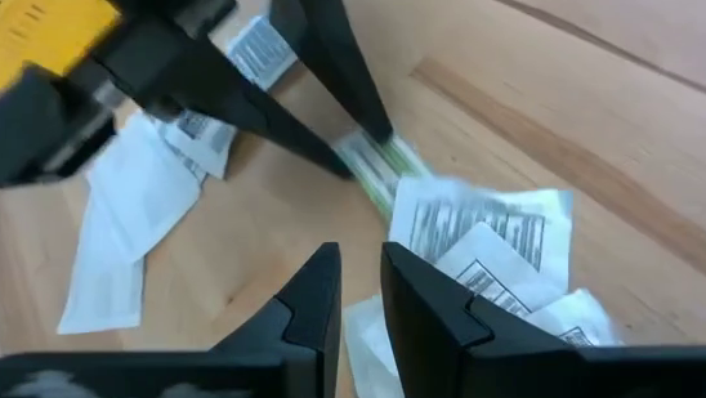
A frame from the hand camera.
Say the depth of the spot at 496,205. 5.5 in
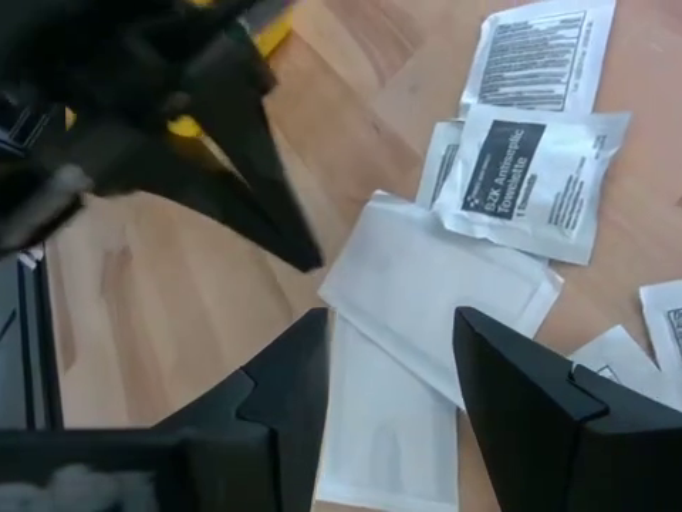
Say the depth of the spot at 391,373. 6.8 in
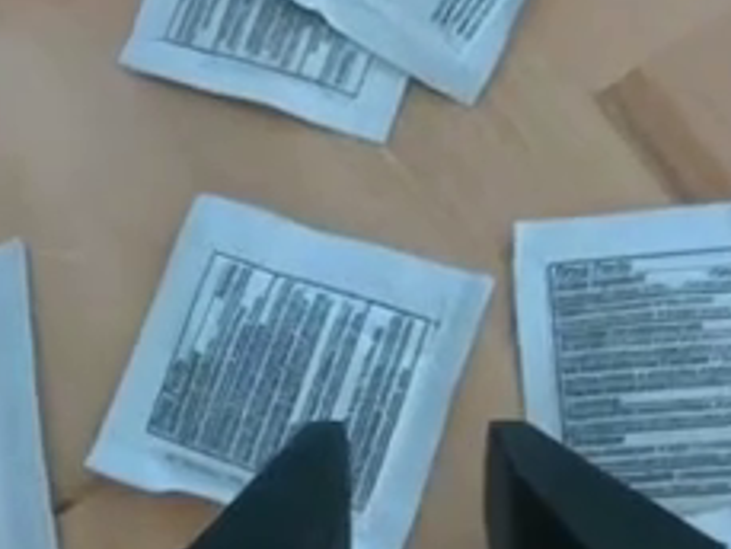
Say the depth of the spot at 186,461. 6.9 in
